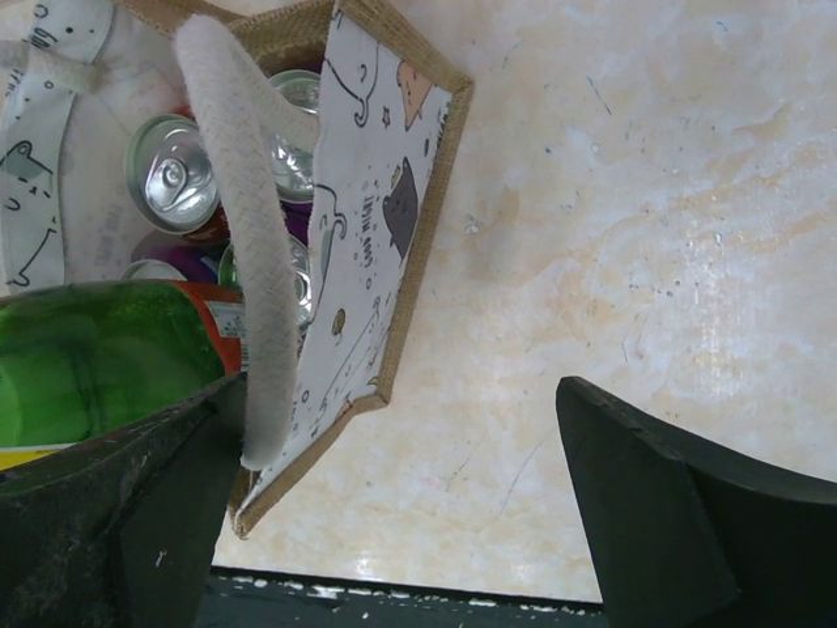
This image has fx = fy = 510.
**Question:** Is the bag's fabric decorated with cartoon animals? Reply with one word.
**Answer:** Yes

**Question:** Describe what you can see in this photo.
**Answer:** A bag with a cat print, tan edging and thick pale rope handles sits on a beige, marbled surface. Inside it are several drink cans and a large green bottle. Two dark gripper fingers reach in from the bottom of the view.

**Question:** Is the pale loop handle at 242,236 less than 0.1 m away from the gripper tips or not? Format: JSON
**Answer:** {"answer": true}

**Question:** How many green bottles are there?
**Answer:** Just one

